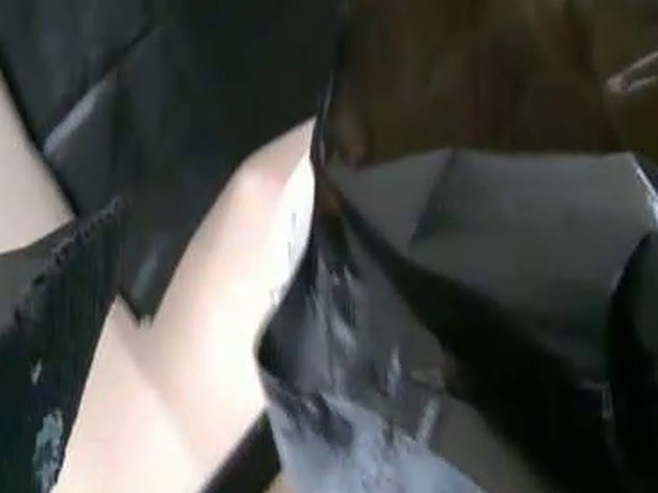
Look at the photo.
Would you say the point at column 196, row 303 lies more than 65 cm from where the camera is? no
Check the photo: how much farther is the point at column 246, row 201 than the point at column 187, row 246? 8.1 cm
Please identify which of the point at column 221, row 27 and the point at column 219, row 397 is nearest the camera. the point at column 221, row 27
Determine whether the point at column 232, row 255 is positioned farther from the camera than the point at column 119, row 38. yes
